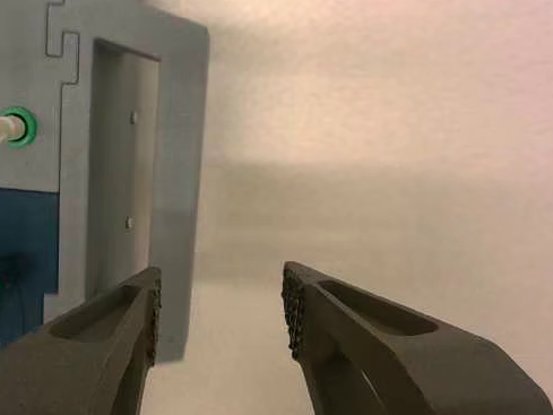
the spot at pixel (455, 202) camera depth: 261 mm
the grey handle at (180, 164) z-depth: 161 mm
the spot at pixel (284, 391) range from camera: 274 mm
closest between the spot at pixel (417, 28) and the spot at pixel (311, 357): the spot at pixel (311, 357)
range to the spot at pixel (167, 172): 161 mm
d(the spot at pixel (311, 357), the grey handle at (180, 164)): 76 mm
point-to-point distance the spot at pixel (417, 28)–the spot at pixel (265, 344): 179 mm
